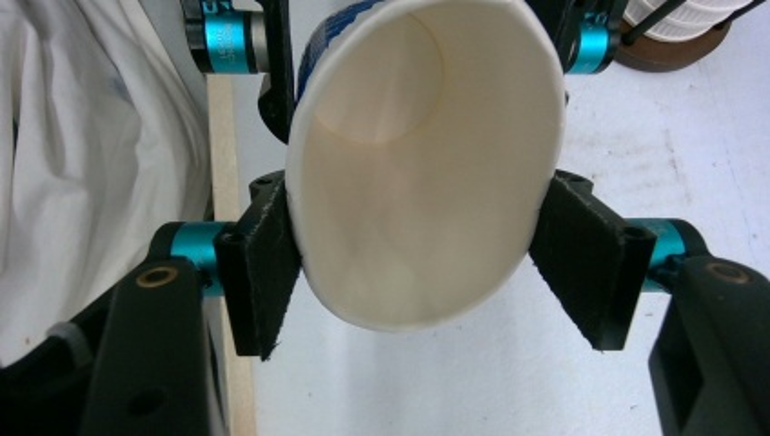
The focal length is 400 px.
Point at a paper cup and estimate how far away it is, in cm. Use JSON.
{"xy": [429, 124], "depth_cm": 13.6}
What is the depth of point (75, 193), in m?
0.220
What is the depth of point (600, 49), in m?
0.107
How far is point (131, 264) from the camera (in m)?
0.253
